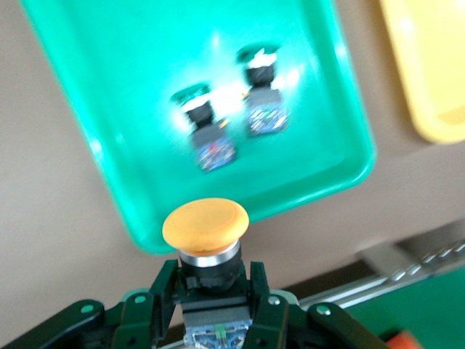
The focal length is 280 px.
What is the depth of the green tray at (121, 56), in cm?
25.8
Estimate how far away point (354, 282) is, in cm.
27.0
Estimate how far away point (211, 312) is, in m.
0.14
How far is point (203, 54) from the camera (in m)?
0.27
